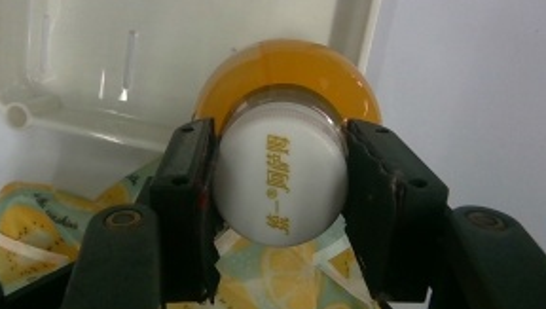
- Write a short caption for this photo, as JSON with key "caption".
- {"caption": "A black gripper holds a white-capped bottle with an orange body above a lemon-patterned item, beside a white tray."}
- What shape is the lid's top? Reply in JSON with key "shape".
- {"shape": "round"}
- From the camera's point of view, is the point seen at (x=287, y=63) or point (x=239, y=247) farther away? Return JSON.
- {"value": "point (x=239, y=247)"}
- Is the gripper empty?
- No, it's holding something.
